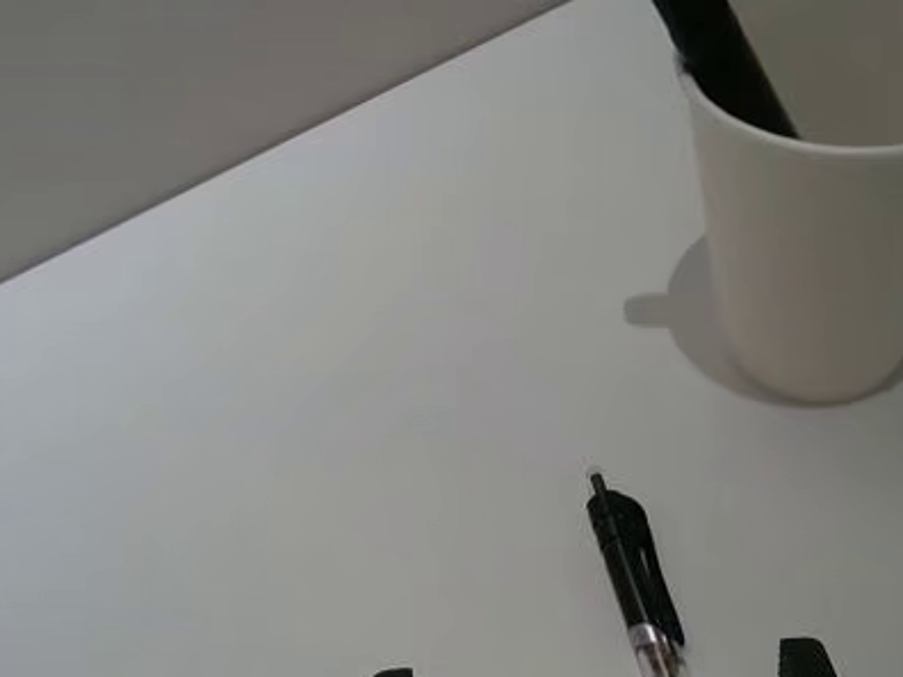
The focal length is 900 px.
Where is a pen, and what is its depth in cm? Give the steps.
Pixel: (712, 46)
Opposite edges: (671, 38), (730, 7)
Span in pixels = √((730 - 671)² + (38 - 7)²) = 67 px
Actual span ≈ 1.5 cm
Distance from the camera = focal length × actual span / span in pixels = 900 × 1.5 / 67 = 20.1 cm
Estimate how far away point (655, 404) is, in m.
0.29
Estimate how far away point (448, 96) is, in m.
0.40
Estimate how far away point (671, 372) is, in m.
0.30
